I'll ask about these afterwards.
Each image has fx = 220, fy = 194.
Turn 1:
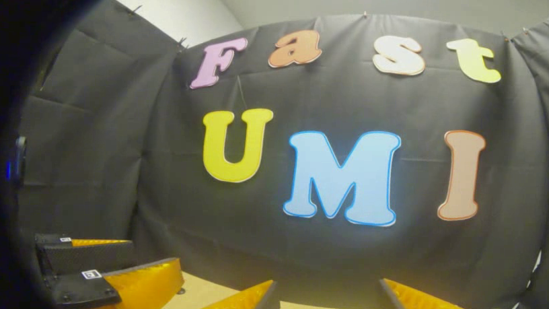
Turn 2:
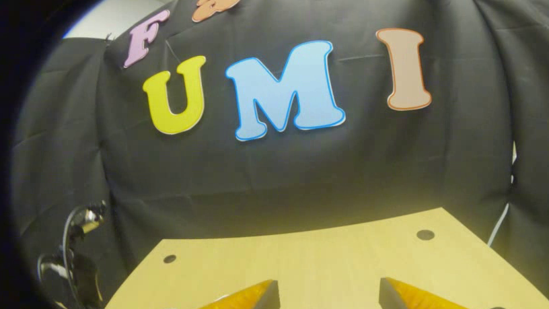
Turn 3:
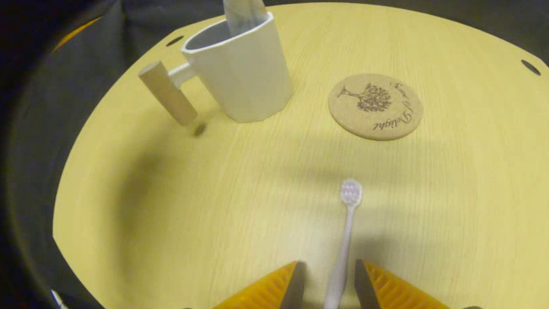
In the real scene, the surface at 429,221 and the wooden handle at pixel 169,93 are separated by 23.6 cm, point to point.
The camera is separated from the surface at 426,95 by 19.2 cm.
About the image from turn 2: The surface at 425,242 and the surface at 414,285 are 17.1 cm apart.
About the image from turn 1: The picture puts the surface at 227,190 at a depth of 72.8 cm.
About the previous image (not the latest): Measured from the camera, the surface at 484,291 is 18.9 cm away.
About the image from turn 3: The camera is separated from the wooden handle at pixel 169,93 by 16.7 cm.
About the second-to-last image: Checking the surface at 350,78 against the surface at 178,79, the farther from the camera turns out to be the surface at 178,79.
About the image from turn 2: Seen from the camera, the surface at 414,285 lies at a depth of 29.2 cm.
